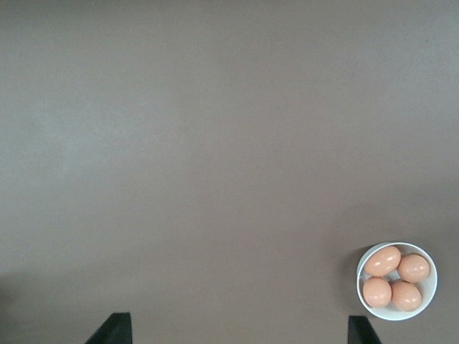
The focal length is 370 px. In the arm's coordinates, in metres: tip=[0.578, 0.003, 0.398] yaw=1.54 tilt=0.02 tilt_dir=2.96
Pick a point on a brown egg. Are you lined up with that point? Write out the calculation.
Brown egg: pixel (413, 268)
Spot straight below the gripper: (257, 203)
Error right in the picture ~ 0.226 m
Error up in the picture ~ -0.093 m
Picture right, in the arm's axes = (cos(yaw), sin(yaw)) = (cos(1.54), sin(1.54)) = (0.031, 1.000)
Picture up, in the arm's axes = (-sin(yaw), cos(yaw)) = (-1.000, 0.031)
Move = error right * picture right + error up * picture up = 0.226 * (0.031, 1.000) + (-0.093) * (-1.000, 0.031) = (0.100, 0.223) m
Goal = tip + move = (0.578, 0.003) + (0.100, 0.223) = (0.678, 0.226) m
Distance to move = sqrt(0.100**2 + 0.223**2) = 0.244 m
Lined up (within 0.02 m)? 0.244 >= 0.02, so no
